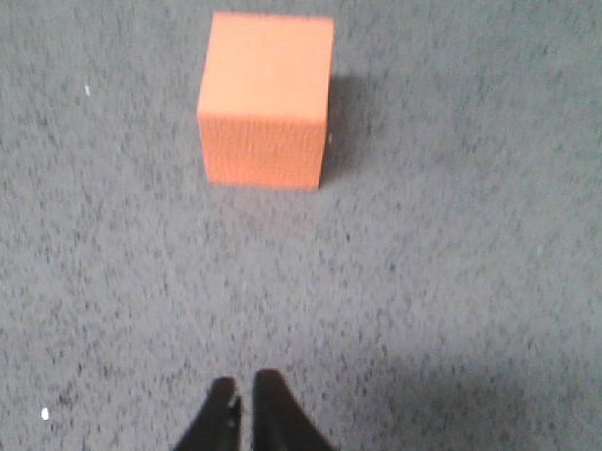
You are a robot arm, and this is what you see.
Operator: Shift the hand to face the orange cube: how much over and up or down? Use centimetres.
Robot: Right 0.4 cm and up 4.5 cm.
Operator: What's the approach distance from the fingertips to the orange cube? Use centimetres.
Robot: 16.3 cm.
